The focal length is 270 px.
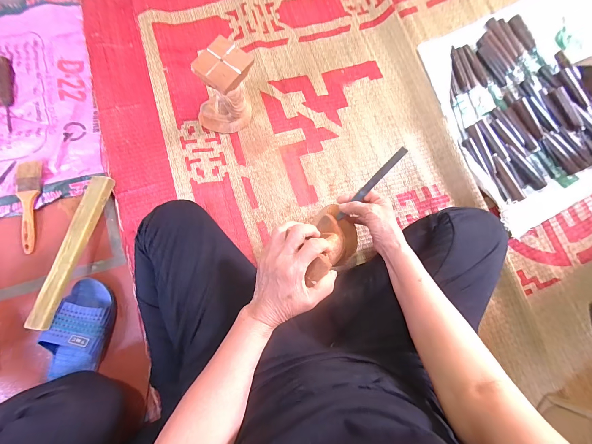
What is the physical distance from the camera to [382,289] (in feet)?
1.528

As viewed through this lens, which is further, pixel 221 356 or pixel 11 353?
pixel 11 353

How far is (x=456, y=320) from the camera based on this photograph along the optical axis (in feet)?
1.157

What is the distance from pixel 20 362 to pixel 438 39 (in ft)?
3.579

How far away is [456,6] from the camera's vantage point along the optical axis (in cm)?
66.8

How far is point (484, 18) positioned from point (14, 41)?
1.062 m

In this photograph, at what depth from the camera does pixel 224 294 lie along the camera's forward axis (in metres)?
0.405

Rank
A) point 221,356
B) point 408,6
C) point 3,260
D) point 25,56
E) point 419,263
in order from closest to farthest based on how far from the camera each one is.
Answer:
point 221,356 → point 419,263 → point 3,260 → point 25,56 → point 408,6

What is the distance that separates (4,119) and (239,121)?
0.470 metres

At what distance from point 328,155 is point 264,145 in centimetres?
14.1

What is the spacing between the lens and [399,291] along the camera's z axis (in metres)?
0.409

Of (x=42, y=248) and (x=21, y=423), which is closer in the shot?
(x=21, y=423)

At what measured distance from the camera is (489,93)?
62.7 cm

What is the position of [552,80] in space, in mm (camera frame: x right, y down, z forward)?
(584, -322, 622)

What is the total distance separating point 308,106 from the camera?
24.17 inches

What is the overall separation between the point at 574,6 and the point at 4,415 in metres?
1.362

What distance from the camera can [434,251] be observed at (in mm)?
441

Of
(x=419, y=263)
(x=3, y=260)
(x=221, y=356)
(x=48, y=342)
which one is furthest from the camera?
(x=3, y=260)

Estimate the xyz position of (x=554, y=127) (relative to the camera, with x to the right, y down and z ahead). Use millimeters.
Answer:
(580, -212, 614)

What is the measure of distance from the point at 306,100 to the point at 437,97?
28.8cm

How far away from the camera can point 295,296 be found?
346mm

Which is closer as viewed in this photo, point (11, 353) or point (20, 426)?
point (20, 426)

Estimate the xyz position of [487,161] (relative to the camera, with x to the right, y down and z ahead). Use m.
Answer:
(0.418, -0.133, 0.597)
